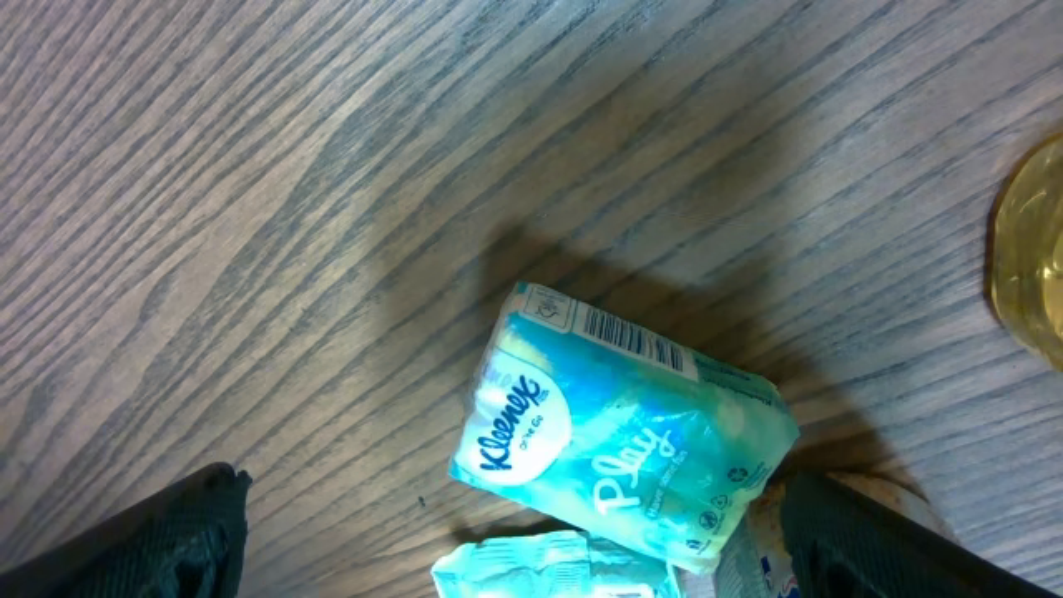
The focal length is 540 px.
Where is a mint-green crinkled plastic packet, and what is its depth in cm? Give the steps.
Pixel: (625, 434)
Opposite edges: (479, 374), (760, 491)
Size in the image = √((760 − 479)² + (491 − 374)²) = 304 px
Actual size ≈ 7.3 cm
Distance = focal length × actual size / size in the image = 540 × 7.3 / 304 = 13.0 cm
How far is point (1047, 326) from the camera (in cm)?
11.5
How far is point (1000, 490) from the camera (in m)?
0.148
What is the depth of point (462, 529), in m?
0.185
